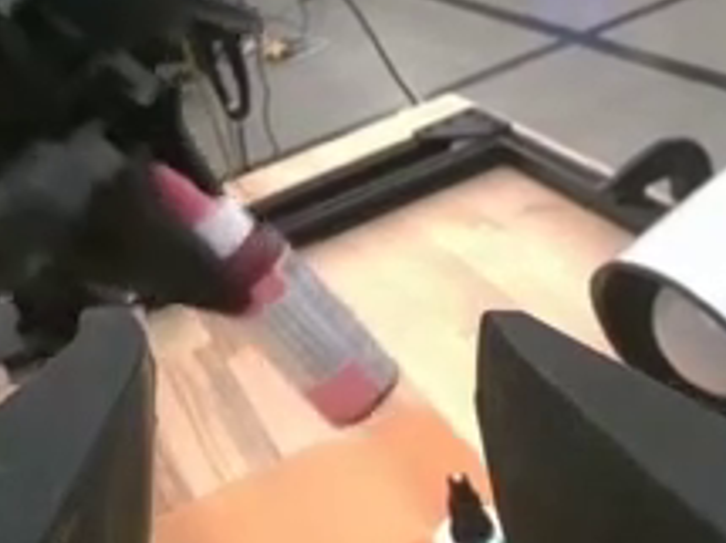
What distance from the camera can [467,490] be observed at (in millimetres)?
377

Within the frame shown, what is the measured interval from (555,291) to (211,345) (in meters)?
0.23

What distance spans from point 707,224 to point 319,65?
3.73 m

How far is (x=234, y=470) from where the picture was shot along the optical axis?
2.047ft

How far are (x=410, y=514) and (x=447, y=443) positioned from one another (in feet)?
0.17

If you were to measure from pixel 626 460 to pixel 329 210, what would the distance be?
78.0 cm

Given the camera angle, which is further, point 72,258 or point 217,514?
point 217,514

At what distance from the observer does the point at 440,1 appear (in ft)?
14.52

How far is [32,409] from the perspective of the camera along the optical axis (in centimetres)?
8.1

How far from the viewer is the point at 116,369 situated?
9.0 cm

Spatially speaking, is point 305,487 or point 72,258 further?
point 305,487

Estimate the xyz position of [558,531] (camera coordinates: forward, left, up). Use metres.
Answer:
(0.092, -0.015, -0.020)

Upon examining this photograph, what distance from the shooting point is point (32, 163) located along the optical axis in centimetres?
31.8

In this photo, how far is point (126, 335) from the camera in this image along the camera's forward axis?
3.83 inches

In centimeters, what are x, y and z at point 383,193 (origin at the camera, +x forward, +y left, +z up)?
(86.3, -1.3, 6.2)

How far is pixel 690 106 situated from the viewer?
10.047ft

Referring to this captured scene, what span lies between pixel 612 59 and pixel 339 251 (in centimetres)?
282.2

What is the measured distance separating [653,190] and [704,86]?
253.6 cm

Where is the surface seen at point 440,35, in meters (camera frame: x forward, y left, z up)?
(4.042, -0.274, 0.872)

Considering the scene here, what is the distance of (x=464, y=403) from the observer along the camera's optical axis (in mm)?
629
